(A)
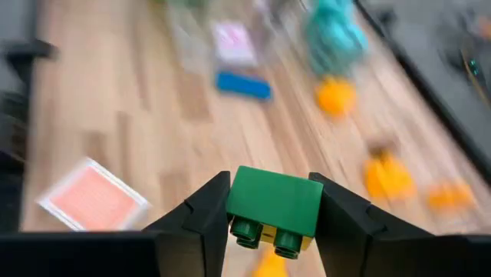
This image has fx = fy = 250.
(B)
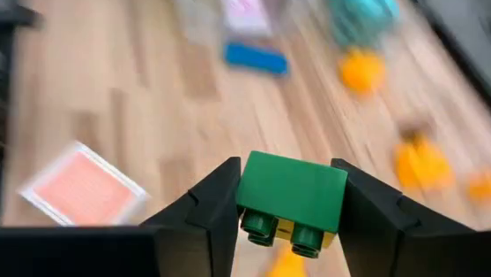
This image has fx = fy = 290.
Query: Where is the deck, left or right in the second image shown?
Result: left
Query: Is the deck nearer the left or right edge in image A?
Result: left
